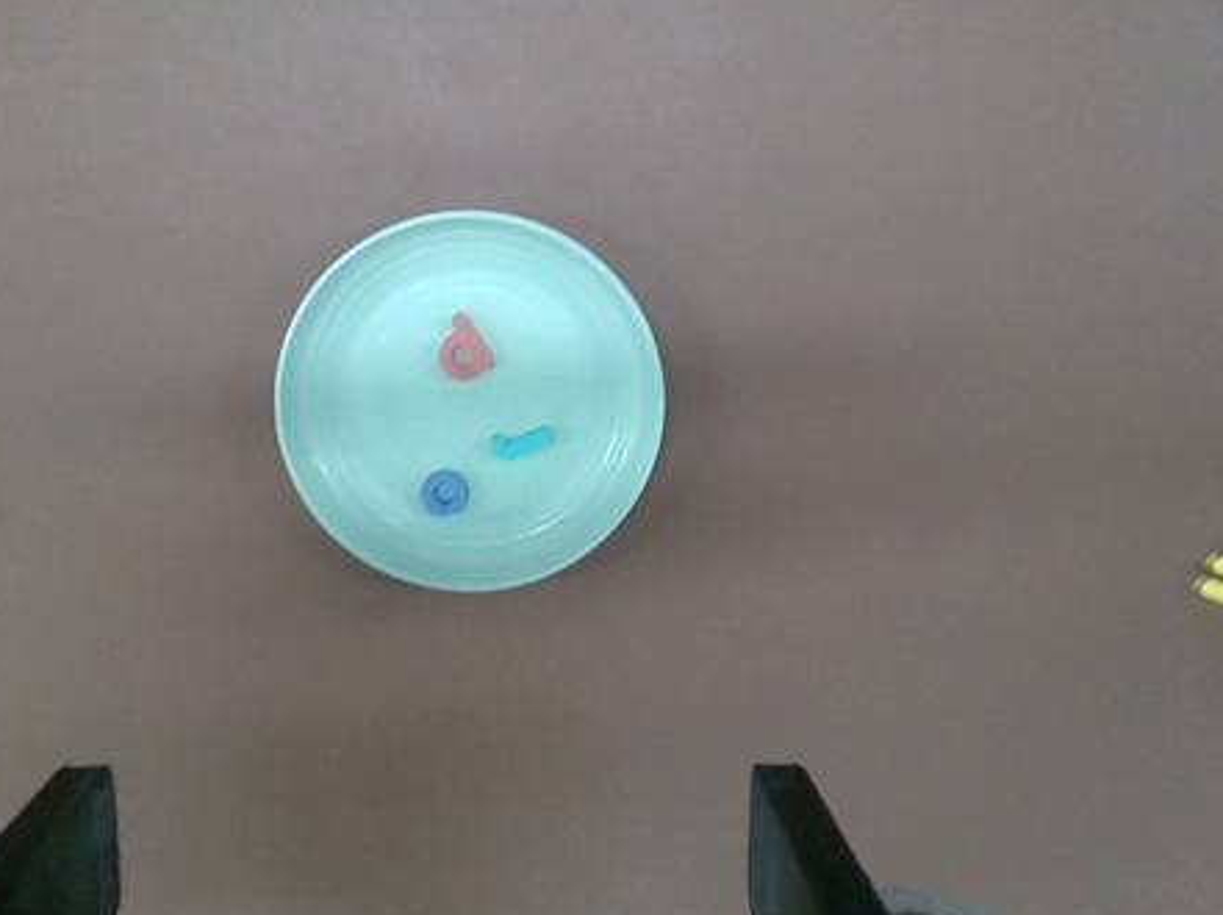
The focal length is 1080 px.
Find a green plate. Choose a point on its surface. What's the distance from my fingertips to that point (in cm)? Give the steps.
Where the fingertips would meet: pixel (437, 789), depth ~ 16.4 cm
Green plate: pixel (470, 378), depth ~ 56.3 cm
Ahead = object depth - fingertip depth = 56.3 - 16.4 = 39.9 cm
Right of the fingertips ~ -0.8 cm
Down from the fingertips ~ -6.5 cm
Straight-line distance = sqrt(ahead**2 + right**2 + down**2) = sqrt(39.9**2 + (-0.8)**2 + (-6.5)**2) = 40.4 cm
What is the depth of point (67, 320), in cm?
56.2
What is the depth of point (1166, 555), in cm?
58.9
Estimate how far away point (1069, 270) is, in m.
0.56
